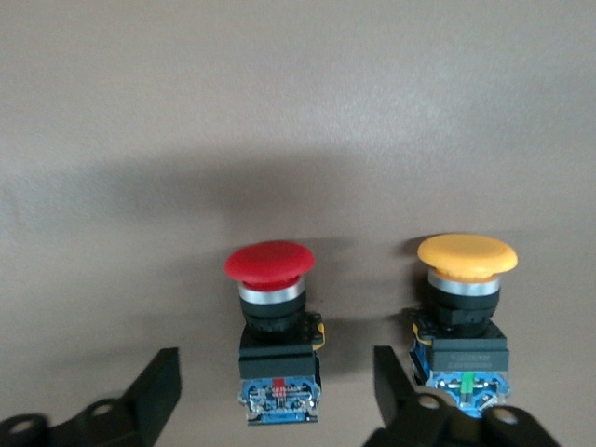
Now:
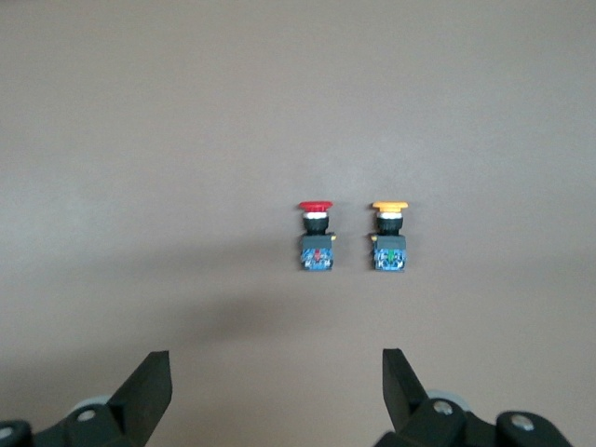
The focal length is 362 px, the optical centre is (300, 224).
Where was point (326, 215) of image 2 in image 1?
[298, 290]
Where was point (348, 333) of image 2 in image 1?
out of view
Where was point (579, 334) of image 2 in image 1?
out of view
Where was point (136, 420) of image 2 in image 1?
on the gripper
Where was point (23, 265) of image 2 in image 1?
out of view
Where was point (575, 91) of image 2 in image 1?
out of view
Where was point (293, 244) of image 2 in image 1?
[227, 341]
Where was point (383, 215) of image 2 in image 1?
[448, 285]
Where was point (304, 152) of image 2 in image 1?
[233, 115]
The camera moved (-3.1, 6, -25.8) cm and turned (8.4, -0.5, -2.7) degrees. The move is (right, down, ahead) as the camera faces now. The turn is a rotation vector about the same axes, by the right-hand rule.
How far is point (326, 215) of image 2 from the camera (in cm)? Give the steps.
In image 1: (298, 290)
Lens distortion: small
Corrected for the turn = (298, 290) rotated by (-8.4, 0.5, 2.7) degrees = (297, 347)
Parallax in y = 347 - 215 = 132 px
Pixels from centre = 347 - 224 = 123 px
Depth = (focal length * move down - pixels from centre * move ahead) / parallax = (362 * 6 - 123 * (-25.8)) / 132 = (2172 - (-3173.4)) / 132 = 5345.4 / 132 = 40.5 cm
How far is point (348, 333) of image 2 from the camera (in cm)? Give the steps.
In image 1: out of view, so can't triangulate
Estimated depth ~ 43.2 cm
